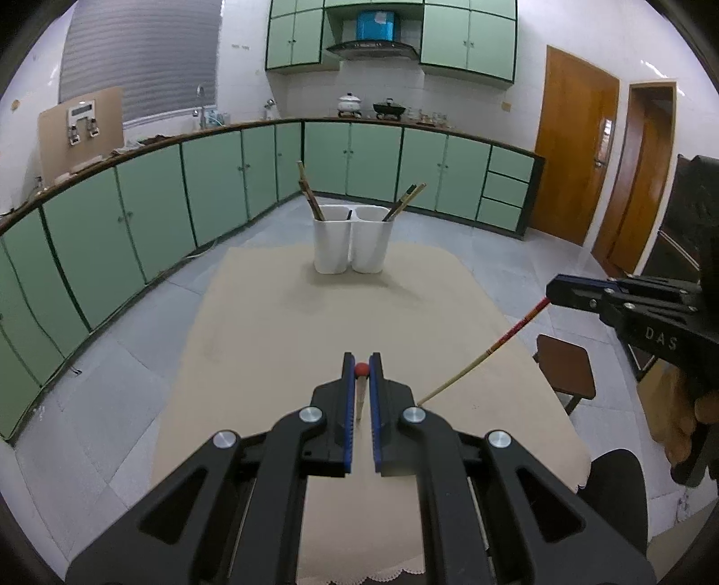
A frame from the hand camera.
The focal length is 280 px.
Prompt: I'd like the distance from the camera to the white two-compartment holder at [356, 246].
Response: The camera sees the white two-compartment holder at [356, 246] at a depth of 52.9 cm.

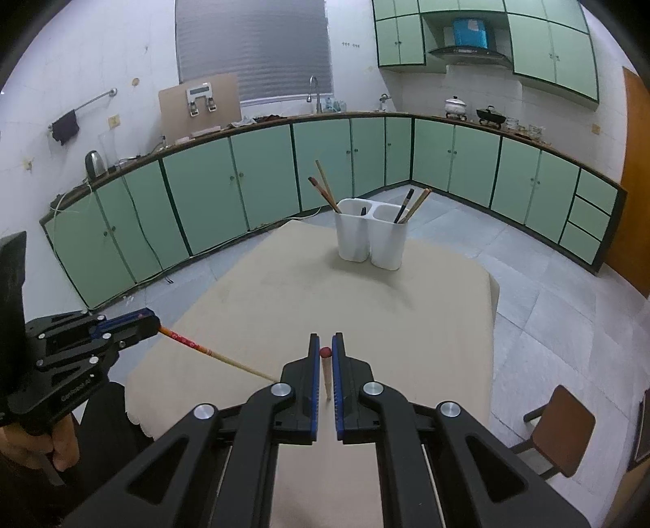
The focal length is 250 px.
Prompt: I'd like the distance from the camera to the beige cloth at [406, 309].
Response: The camera sees the beige cloth at [406, 309] at a depth of 43.6 cm.

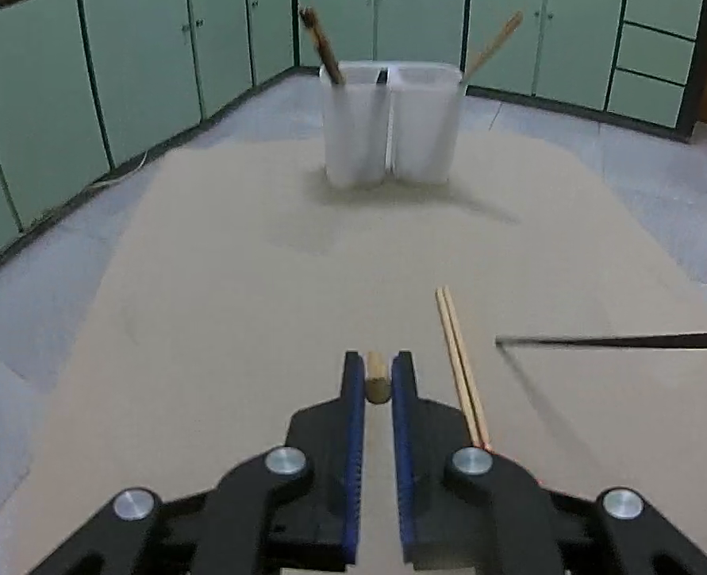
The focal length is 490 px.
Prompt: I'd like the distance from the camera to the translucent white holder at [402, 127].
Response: The camera sees the translucent white holder at [402, 127] at a depth of 48.8 cm.

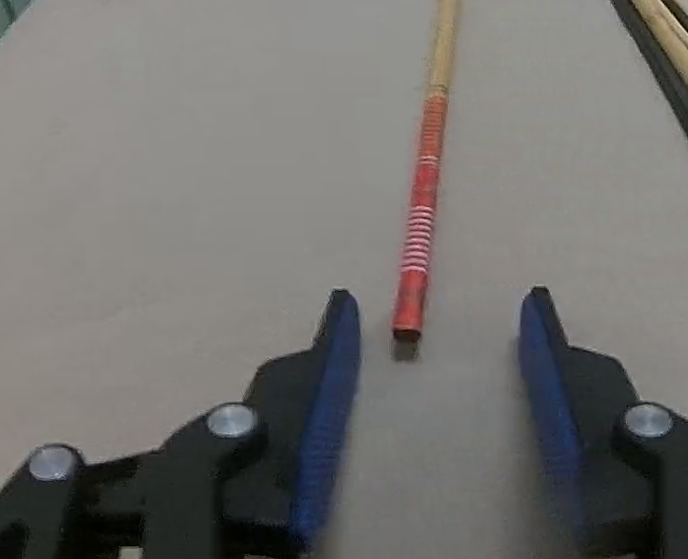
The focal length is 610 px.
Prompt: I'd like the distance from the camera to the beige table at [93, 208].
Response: The camera sees the beige table at [93, 208] at a depth of 16.5 cm.

